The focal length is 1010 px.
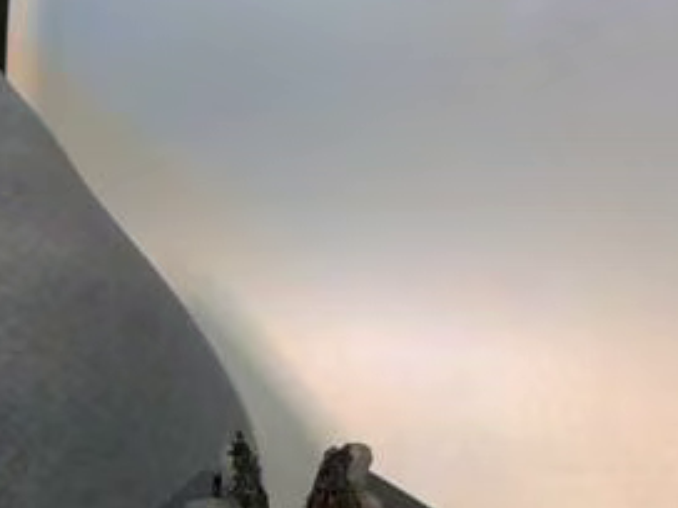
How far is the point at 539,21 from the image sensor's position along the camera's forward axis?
0.473m

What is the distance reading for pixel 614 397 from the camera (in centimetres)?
49.9

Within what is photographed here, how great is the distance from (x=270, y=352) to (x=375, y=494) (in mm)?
436

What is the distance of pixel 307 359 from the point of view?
0.530m

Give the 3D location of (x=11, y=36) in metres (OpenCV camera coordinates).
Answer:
(-0.156, -0.104, 0.480)

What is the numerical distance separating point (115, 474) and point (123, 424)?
0.065 ft

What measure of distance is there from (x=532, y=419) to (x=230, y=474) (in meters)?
0.421

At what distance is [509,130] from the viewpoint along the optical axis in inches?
19.57

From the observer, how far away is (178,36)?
494mm

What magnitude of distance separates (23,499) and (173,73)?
1.103 ft

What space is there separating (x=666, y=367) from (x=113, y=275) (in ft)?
0.978

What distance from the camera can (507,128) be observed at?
19.56 inches

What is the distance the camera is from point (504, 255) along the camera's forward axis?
520 millimetres

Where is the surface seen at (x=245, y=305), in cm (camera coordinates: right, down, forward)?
(-5.0, 2.7, 53.5)

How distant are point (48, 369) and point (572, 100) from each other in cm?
31.9

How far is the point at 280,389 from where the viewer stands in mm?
523

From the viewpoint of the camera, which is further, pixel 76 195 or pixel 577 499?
pixel 577 499

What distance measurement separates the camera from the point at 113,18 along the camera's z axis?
1.595 ft

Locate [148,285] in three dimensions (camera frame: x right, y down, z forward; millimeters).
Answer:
(-61, 10, 320)
